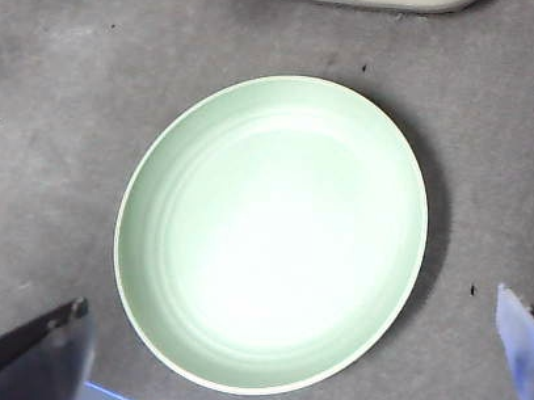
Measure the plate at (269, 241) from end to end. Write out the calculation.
Physical span ≈ 19.6 cm
Edge pixels: (153, 353), (388, 118)
Span in pixels = √((388 − 153)² + (353 − 118)²) = 332 px
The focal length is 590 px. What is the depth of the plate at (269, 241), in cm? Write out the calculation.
Distance = focal length × physical span ÷ span in pixels = 590 × 19.6 ÷ 332 = 34.8 cm
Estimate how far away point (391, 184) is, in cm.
35.7
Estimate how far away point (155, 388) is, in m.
0.366
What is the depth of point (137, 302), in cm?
36.5
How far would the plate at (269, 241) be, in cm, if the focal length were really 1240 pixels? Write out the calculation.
Distance = focal length × physical span ÷ span in pixels = 1240 × 19.6 ÷ 332 = 73.2 cm
